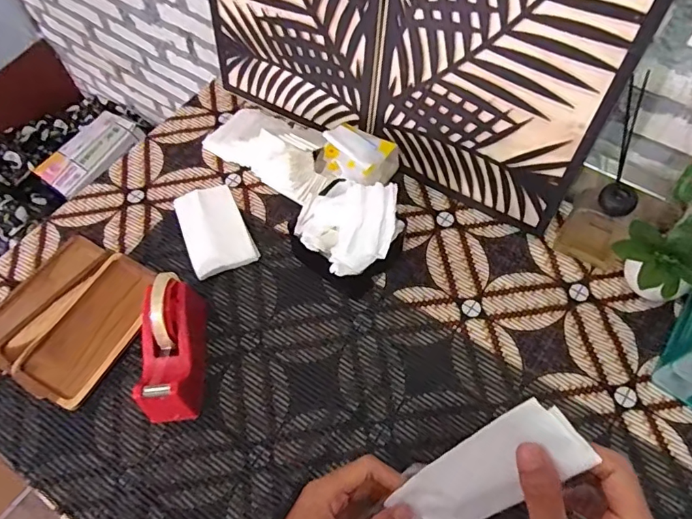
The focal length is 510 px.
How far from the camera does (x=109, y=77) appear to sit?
5.664ft

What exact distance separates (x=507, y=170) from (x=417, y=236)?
0.16 m

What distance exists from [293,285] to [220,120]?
1.170 feet

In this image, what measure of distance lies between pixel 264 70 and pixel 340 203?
1.083ft

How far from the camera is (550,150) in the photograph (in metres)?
0.65

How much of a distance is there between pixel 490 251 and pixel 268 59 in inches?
18.55

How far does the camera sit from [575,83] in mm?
580

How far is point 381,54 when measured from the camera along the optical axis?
707 mm

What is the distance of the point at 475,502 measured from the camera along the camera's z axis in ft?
1.05

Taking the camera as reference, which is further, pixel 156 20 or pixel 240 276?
pixel 156 20

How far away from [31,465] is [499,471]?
0.58m

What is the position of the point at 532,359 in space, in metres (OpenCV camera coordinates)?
(0.242, 0.130, 0.656)

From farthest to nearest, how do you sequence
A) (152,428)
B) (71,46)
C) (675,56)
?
(71,46) > (152,428) > (675,56)

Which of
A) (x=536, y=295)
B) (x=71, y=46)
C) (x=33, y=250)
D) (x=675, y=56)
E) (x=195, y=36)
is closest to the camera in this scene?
(x=675, y=56)

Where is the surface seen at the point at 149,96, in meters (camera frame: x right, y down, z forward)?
(-0.611, -0.507, 1.573)

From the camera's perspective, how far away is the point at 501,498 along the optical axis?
306 mm

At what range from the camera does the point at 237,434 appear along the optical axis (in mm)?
618

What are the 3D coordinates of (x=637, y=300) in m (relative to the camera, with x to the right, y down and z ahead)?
(0.401, 0.056, 0.697)

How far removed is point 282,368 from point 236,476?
138mm

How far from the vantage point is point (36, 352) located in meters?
0.66

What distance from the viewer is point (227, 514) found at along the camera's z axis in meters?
0.57

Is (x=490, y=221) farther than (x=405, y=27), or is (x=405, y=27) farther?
(x=490, y=221)
